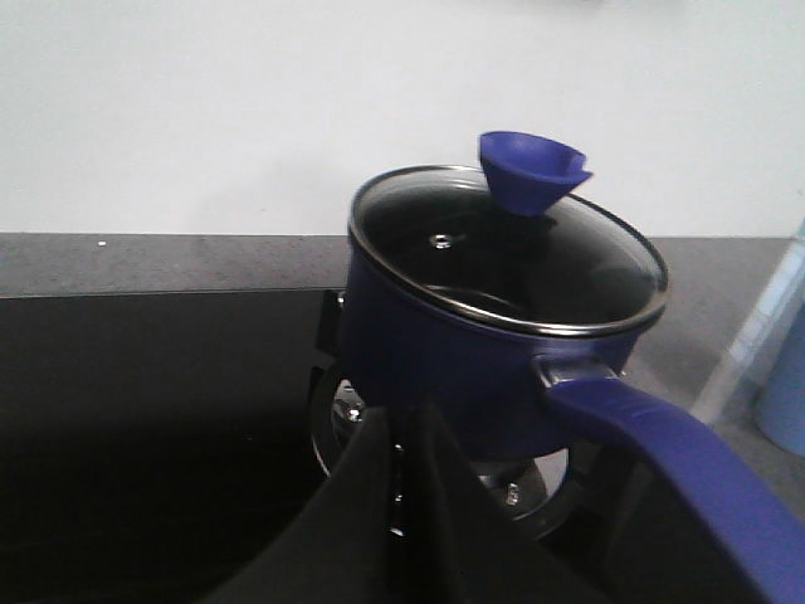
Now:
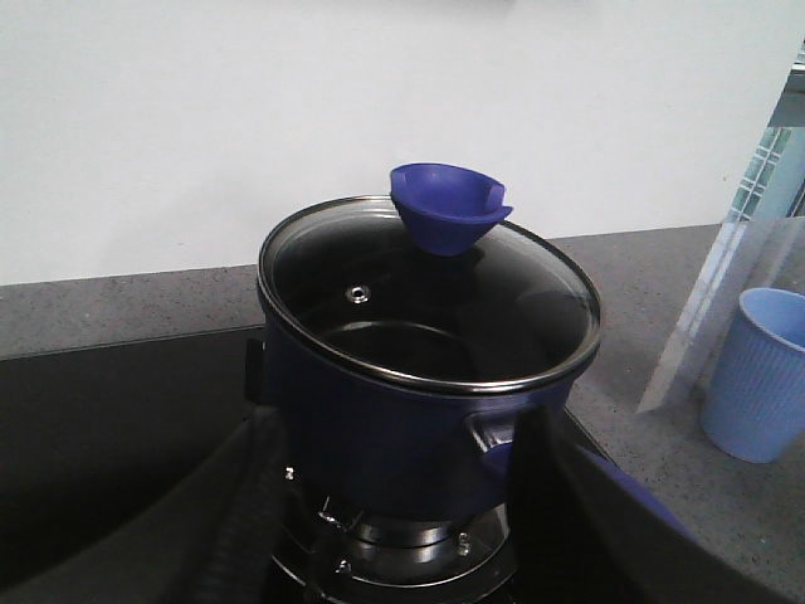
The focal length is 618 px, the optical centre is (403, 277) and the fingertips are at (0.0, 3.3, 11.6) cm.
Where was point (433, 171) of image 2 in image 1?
[518, 138]
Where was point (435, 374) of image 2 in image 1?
[507, 313]
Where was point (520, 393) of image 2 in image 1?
[584, 339]
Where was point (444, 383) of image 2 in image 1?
[514, 321]
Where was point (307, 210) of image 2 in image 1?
[395, 173]
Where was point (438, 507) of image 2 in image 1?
[499, 441]
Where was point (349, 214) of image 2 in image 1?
[433, 181]
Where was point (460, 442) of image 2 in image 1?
[525, 380]
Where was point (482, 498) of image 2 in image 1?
[539, 443]
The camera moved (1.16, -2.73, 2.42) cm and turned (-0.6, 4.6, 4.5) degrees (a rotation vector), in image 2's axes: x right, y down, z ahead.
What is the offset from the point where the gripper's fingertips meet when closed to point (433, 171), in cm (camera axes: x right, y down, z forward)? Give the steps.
In image 1: (518, 138)
Lens distortion: small
With the camera's turn undone = (518, 138) rotated by (0.6, -4.6, -4.5) degrees = (456, 126)
Disparity in y = 126 - 171 = -45 px
Pixels from centre = 126 - 277 = -151 px
Depth = (focal length * move down - pixels from centre * move ahead) / disparity = (618 * (-2.73) - (-151) * 2.42) / (-45) = (-1687.14 - (-365.42)) / (-45) = -1321.72 / (-45) = 29.4 cm
Right of the camera = (x - centre x) * depth / focal length = (433 - 403) * 29.4 / 618 = 1.4 cm
Down from the camera = (y - centre y) * depth / focal length = (171 - 277) * 29.4 / 618 = -5.0 cm
From the fingertips = (right, down, depth) - fingertips = (1.4, -5.0, 29.4) - (0.0, 3.3, 11.6) = (1.4, -8.3, 17.8) cm
Would the fingertips close on that exact spot? no
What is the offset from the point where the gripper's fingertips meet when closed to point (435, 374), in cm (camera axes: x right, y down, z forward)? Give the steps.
In image 1: (507, 313)
Lens distortion: small
With the camera's turn undone = (507, 313) rotated by (0.6, -4.6, -4.5) degrees = (459, 300)
Disparity in y = 300 - 374 = -74 px
Pixels from centre = 300 - 277 = 23 px
Depth = (focal length * move down - pixels from centre * move ahead) / disparity = (618 * (-2.73) - 23 * 2.42) / (-74) = (-1687.14 - 55.66) / (-74) = -1742.8 / (-74) = 23.6 cm
Right of the camera = (x - centre x) * depth / focal length = (435 - 403) * 23.6 / 618 = 1.2 cm
Down from the camera = (y - centre y) * depth / focal length = (374 - 277) * 23.6 / 618 = 3.7 cm
From the fingertips = (right, down, depth) - fingertips = (1.2, 3.7, 23.6) - (0.0, 3.3, 11.6) = (1.2, 0.4, 12.0) cm
Would the fingertips close on that exact spot? no
